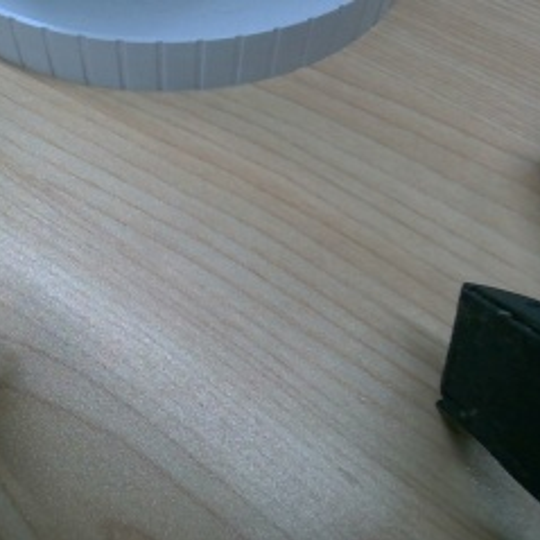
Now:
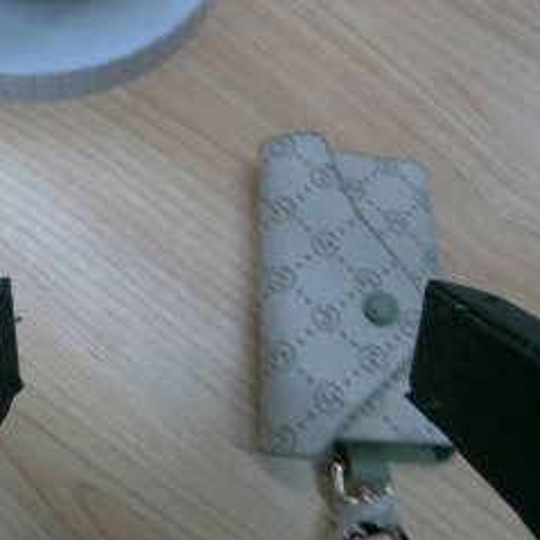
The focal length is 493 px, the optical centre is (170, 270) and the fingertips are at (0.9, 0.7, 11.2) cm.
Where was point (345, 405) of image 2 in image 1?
out of view
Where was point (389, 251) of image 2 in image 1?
out of view
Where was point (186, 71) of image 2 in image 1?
[395, 43]
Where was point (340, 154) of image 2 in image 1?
out of view
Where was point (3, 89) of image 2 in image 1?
[154, 69]
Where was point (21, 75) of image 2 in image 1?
[183, 42]
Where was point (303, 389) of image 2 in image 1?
out of view
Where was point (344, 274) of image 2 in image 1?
out of view
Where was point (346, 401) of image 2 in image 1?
out of view
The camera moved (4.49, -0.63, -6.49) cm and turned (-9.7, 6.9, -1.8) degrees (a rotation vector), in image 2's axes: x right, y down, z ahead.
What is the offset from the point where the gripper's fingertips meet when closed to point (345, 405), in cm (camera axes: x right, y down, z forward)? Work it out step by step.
In image 1: out of view, so can't triangulate
Depth by eye ≈ 13.9 cm
Right of the camera = (x − centre x) × depth ÷ focal length = (345 − 170) × 13.9 ÷ 493 = 4.9 cm
Down from the camera = (y − centre y) × depth ÷ focal length = (405 − 270) × 13.9 ÷ 493 = 3.8 cm
Offset = (right, down, depth) − fingertips = (4.9, 3.8, 13.9) − (0.9, 0.7, 11.2) = (4.0, 3.1, 2.7) cm
Between the fingers? no
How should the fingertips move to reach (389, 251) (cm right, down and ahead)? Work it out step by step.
In image 1: out of view, so can't triangulate
Depth by eye ≈ 15.6 cm
Right of the camera = (x − centre x) × depth ÷ focal length = (389 − 170) × 15.6 ÷ 493 = 6.9 cm
Down from the camera = (y − centre y) × depth ÷ focal length = (251 − 270) × 15.6 ÷ 493 = -0.6 cm
Offset = (right, down, depth) − fingertips = (6.9, -0.6, 15.6) − (0.9, 0.7, 11.2) = (6.0, -1.3, 4.4) cm
Between the fingers? no
